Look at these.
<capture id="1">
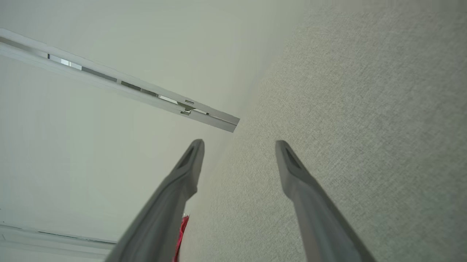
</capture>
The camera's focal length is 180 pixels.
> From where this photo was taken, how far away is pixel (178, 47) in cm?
~63.8 centimetres
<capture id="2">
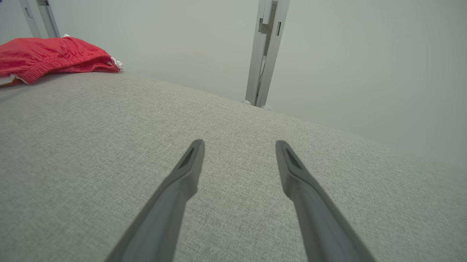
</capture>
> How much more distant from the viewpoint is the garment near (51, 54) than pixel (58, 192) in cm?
~19.8 centimetres
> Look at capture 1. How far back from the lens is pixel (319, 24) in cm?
~27.2 centimetres
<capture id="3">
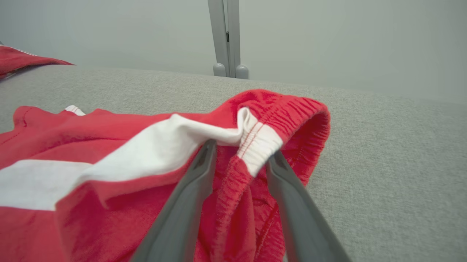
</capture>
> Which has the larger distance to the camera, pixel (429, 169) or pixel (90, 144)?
pixel (429, 169)
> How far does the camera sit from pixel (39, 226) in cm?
~11.0 centimetres
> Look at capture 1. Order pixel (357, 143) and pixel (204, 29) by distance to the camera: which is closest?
pixel (357, 143)
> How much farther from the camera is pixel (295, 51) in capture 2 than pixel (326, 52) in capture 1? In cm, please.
29.8 centimetres
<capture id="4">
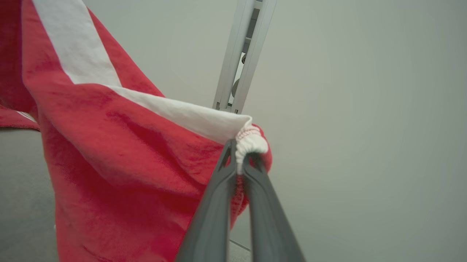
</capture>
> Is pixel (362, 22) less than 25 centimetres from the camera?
no
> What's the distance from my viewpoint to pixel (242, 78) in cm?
~45.6 centimetres
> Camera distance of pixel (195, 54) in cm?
~47.7 centimetres
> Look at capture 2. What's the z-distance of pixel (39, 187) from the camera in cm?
~15.0 centimetres
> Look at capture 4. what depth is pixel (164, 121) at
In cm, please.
~14.6 centimetres
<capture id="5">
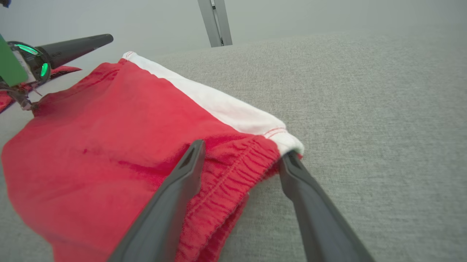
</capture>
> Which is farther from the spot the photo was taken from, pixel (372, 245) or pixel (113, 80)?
pixel (113, 80)
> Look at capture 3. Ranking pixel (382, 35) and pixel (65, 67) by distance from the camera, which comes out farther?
pixel (382, 35)
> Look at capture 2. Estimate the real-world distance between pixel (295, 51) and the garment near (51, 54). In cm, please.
~58.7 centimetres
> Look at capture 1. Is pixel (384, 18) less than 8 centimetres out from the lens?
no
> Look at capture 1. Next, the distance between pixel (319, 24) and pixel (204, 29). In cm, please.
~46.0 centimetres
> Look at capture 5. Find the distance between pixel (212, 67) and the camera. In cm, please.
~25.2 centimetres
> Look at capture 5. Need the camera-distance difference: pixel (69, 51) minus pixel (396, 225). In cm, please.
~11.8 centimetres
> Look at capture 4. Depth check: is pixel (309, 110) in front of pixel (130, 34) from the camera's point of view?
yes
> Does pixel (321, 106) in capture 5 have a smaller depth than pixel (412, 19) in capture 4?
yes
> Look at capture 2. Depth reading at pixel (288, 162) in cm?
~8.6 centimetres
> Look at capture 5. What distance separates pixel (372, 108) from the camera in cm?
~14.5 centimetres
